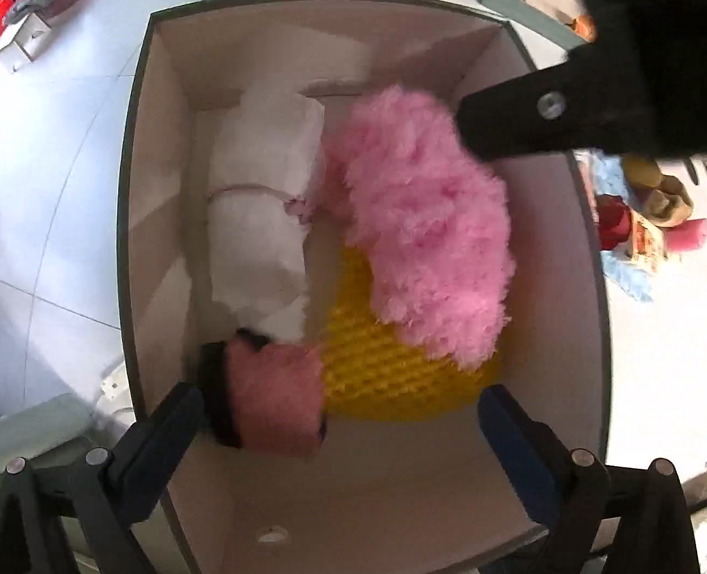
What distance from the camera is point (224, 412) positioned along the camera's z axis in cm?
14.3

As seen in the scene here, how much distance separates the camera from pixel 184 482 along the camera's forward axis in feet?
0.355

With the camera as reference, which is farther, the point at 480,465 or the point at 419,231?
the point at 480,465

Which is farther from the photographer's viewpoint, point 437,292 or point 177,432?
point 437,292

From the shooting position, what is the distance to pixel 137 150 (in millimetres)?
109

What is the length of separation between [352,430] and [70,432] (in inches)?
29.95

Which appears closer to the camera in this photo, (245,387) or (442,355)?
(245,387)

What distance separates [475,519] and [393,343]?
0.367 ft

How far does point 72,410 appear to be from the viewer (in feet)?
1.834

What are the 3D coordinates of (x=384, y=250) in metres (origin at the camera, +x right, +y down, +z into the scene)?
(0.015, -0.018, 0.166)

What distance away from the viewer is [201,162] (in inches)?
7.45

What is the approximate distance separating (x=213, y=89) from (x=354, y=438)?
0.238 meters

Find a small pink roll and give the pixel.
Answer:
(277, 397)

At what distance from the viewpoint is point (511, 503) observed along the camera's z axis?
14.4 centimetres

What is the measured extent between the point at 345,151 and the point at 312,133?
0.026m

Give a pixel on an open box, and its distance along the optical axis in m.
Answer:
[136,245], 0.109 m

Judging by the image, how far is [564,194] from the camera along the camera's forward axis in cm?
14.7

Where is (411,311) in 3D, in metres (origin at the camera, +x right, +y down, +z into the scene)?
(0.030, 0.013, 0.168)

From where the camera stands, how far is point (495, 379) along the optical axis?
210mm
